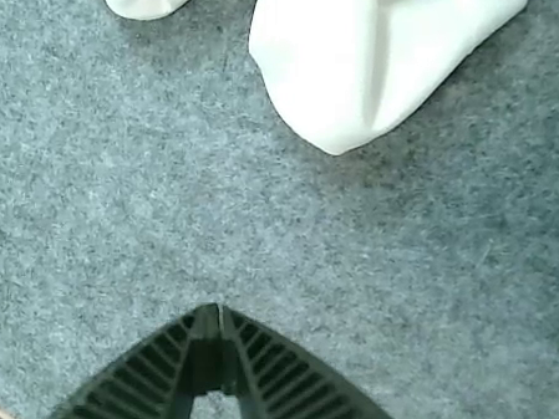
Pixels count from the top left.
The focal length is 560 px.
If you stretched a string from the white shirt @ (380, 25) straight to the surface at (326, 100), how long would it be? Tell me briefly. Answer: About 26 mm, straight-line.
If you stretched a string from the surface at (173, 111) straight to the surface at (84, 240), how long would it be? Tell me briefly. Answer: About 67 mm, straight-line.
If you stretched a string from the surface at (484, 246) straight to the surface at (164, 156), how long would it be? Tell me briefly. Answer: About 119 mm, straight-line.
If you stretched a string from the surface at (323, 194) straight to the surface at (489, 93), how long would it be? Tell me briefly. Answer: About 62 mm, straight-line.
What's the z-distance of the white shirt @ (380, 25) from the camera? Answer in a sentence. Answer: The camera is 166 mm from the white shirt @ (380, 25).
